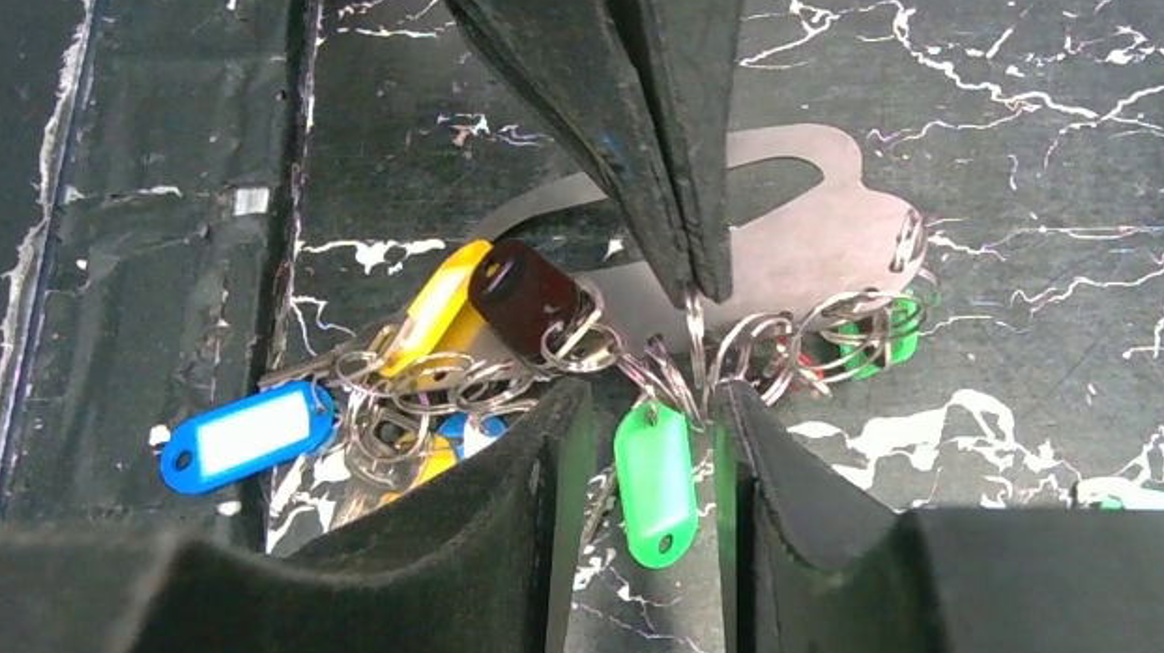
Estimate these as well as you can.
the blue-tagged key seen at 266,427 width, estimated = 2cm.
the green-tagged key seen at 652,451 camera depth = 20cm.
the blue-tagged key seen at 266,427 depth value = 22cm.
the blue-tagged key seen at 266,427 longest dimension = 5cm.
